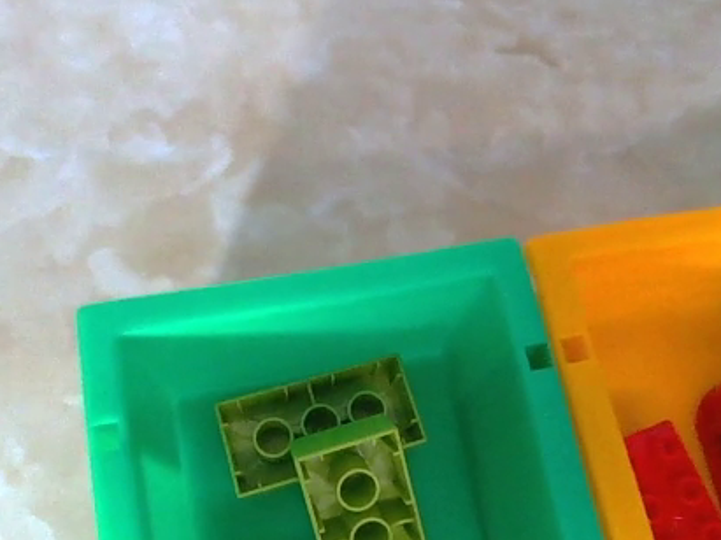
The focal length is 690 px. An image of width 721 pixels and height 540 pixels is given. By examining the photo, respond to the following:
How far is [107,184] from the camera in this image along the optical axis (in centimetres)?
27.8

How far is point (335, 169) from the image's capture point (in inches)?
11.37

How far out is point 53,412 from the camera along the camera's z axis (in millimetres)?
242

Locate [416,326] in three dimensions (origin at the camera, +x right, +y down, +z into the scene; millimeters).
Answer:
(17, 18, 214)

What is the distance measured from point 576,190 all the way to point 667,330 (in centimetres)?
6.9

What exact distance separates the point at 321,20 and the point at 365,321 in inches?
6.77

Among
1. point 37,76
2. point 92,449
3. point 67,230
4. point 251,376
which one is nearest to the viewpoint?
point 92,449

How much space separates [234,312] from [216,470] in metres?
0.083

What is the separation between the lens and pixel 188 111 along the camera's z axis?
0.294m

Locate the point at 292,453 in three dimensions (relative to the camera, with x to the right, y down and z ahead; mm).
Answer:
(-20, 55, 203)

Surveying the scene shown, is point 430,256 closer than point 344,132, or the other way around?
point 430,256

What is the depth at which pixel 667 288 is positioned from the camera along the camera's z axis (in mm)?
236

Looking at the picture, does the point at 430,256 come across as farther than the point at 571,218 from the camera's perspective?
No

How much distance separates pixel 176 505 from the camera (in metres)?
0.202

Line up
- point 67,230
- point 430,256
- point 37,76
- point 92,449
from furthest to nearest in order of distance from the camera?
point 37,76 → point 67,230 → point 430,256 → point 92,449

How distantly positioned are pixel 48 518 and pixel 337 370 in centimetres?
11.2

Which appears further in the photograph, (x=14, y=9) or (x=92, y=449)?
(x=14, y=9)

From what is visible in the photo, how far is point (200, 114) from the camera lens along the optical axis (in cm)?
29.4

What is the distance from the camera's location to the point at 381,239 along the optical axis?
0.278 m

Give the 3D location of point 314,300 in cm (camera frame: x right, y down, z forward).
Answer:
(-1.2, 0.8, 18.2)

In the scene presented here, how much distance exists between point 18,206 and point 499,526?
0.217m

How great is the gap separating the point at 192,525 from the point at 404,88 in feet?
0.648

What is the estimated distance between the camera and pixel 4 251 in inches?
10.40
